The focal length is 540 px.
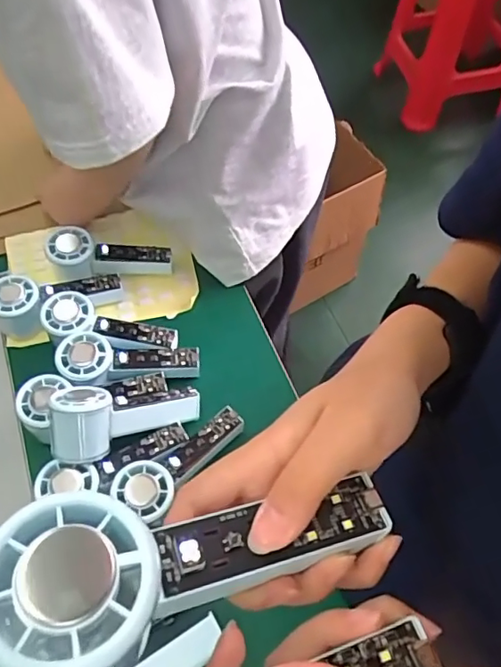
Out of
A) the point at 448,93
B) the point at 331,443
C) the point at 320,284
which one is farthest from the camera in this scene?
the point at 448,93

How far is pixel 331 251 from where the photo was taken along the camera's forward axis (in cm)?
126.4

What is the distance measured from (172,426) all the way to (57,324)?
0.165m

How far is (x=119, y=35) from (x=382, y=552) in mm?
367

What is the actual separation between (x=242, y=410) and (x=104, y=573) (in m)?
0.494

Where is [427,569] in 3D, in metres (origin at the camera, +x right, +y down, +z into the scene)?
(0.082, 0.109, 0.256)

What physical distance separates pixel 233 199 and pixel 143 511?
32.9cm

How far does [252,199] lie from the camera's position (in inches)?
23.73

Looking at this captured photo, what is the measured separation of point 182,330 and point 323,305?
85.6 centimetres

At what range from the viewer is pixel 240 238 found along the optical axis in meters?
0.629

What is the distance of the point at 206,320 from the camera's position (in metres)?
0.659

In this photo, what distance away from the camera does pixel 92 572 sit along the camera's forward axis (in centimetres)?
17.4

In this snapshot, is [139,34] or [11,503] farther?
[11,503]

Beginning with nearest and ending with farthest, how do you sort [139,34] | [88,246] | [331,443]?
[331,443], [139,34], [88,246]

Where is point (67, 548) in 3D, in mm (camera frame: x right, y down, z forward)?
(-59, 69, 175)

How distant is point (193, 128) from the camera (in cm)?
53.5

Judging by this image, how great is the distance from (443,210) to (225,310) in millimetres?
353

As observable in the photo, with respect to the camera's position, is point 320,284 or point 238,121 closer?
point 238,121

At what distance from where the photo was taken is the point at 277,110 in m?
0.550

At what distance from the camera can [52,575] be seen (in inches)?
6.69

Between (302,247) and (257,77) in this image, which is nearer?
(257,77)

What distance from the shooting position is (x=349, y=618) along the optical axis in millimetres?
203

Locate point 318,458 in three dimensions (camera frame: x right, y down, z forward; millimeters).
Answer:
(26, 47, 209)
